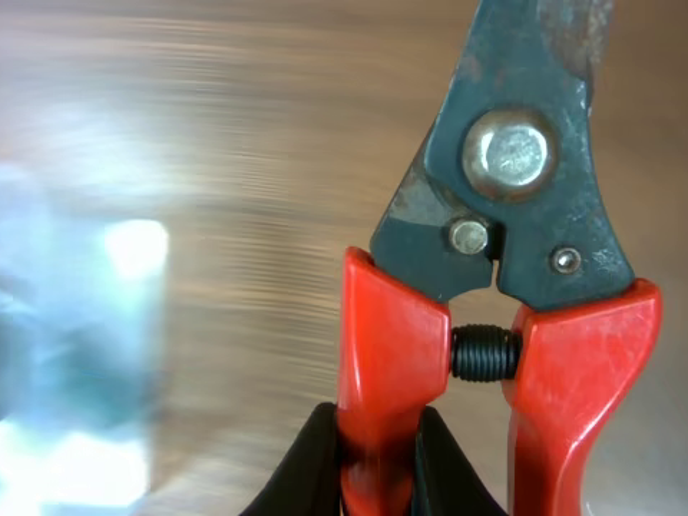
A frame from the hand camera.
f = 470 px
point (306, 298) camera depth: 0.24 m.
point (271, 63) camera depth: 0.24 m.
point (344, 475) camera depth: 0.08 m.
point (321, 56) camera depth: 0.24 m.
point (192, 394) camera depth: 0.25 m.
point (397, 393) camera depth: 0.08 m.
